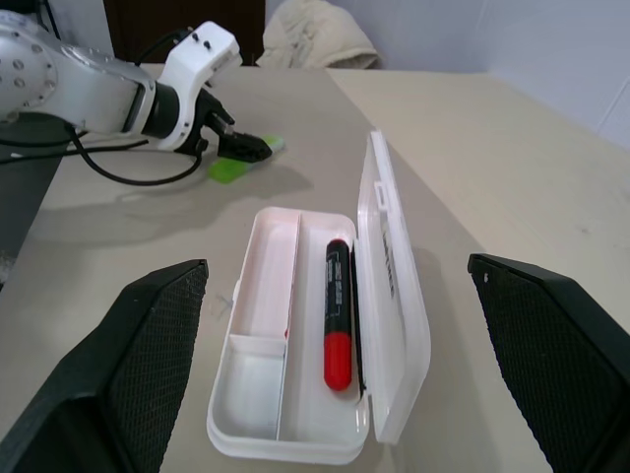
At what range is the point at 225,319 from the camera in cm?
26.7

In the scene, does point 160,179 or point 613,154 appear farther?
point 613,154

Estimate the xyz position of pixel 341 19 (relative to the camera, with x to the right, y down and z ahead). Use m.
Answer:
(0.086, -0.606, 1.077)

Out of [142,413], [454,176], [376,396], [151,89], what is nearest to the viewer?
[142,413]

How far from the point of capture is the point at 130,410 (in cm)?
6.0

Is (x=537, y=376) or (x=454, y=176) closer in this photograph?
(x=537, y=376)

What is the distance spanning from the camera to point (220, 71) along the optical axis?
0.359 m

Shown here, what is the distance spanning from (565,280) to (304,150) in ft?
1.354

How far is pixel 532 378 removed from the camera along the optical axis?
75 millimetres

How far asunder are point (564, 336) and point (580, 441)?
1.6 centimetres

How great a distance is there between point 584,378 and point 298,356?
19.7 centimetres

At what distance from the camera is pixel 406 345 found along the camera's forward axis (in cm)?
14.2

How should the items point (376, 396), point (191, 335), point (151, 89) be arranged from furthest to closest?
point (151, 89)
point (376, 396)
point (191, 335)

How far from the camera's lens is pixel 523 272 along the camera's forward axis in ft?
0.262

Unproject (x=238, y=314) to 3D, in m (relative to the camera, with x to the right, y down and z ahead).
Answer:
(-0.048, 0.053, 0.261)

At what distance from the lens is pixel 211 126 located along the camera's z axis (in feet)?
1.298

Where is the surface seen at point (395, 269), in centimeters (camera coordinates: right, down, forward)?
(3.6, 1.4, 16.6)

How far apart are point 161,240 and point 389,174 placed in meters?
0.194

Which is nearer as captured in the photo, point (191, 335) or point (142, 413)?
point (142, 413)

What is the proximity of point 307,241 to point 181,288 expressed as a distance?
0.809 ft

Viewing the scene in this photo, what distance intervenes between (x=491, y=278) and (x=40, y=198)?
40.3cm

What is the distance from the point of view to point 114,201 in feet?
1.135

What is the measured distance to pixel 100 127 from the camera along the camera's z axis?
29.9cm
